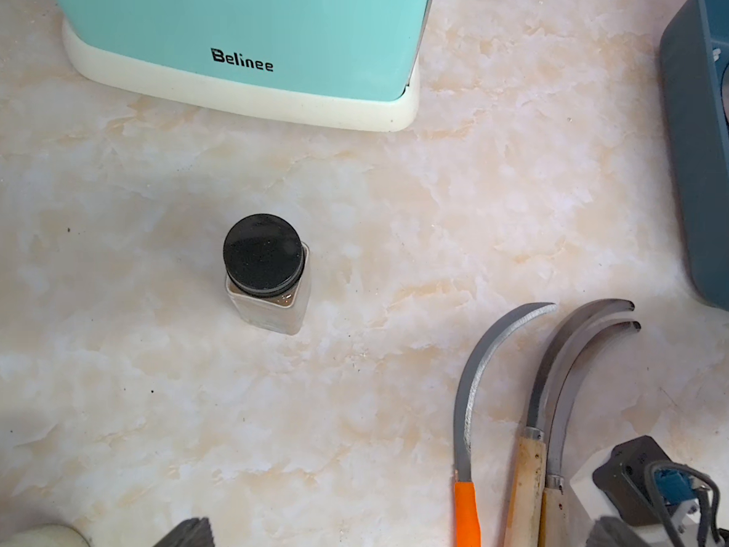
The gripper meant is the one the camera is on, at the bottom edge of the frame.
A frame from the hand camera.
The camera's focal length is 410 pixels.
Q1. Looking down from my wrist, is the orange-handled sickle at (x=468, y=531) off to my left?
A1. no

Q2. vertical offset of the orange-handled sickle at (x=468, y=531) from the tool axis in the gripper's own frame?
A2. 7.1 in down

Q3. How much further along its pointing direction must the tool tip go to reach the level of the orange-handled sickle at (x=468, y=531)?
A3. around 5.4 in

